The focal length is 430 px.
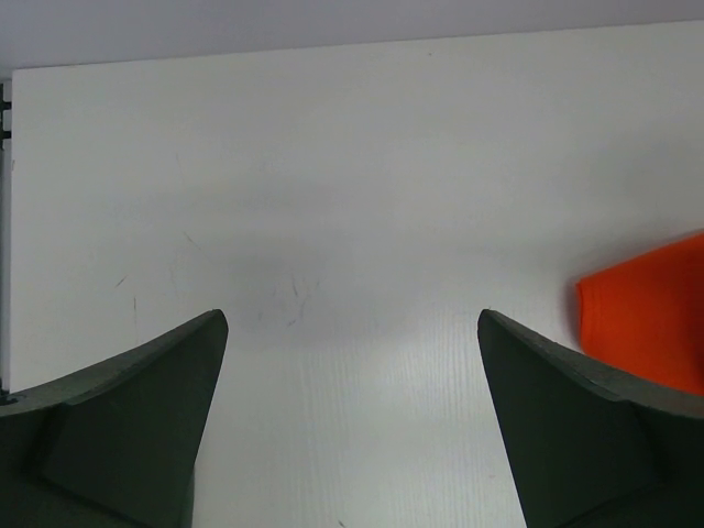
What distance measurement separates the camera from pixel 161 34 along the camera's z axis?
371 mm

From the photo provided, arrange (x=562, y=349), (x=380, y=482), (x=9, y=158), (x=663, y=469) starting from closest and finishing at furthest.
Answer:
(x=663, y=469) → (x=562, y=349) → (x=380, y=482) → (x=9, y=158)

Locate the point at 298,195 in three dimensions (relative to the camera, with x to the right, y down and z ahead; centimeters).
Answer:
(-5.1, -6.8, 39.1)

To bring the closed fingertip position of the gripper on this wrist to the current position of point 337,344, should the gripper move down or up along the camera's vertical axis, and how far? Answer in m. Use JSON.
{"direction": "down", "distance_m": 0.047}

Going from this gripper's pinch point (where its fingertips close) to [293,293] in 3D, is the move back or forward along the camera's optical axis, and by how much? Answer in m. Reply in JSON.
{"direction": "forward", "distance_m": 0.234}

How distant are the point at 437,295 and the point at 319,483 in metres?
0.191

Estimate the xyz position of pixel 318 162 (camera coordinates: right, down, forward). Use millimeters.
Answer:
(-33, -99, 393)

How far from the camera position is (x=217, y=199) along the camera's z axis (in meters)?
0.393

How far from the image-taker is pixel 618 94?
388 millimetres

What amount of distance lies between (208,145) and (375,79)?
16.6cm

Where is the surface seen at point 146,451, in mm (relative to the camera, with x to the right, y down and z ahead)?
(-46, 40, 95)

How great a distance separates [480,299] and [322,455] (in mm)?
192

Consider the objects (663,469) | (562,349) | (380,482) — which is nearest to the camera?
(663,469)

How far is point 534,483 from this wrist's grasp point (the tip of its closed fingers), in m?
0.073

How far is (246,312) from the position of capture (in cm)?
38.4

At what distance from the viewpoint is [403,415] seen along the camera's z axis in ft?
1.218

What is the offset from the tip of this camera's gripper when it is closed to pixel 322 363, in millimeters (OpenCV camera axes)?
(-26, 64, 228)

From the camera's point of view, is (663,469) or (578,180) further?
(578,180)

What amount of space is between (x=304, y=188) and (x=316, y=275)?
80mm

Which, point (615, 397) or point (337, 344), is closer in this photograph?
point (615, 397)

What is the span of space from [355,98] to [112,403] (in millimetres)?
367

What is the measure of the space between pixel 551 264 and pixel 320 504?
28.9cm

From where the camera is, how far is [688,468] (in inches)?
2.22

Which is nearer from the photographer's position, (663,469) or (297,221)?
(663,469)

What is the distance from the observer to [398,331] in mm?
377

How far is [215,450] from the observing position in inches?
14.75

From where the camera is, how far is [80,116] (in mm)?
404
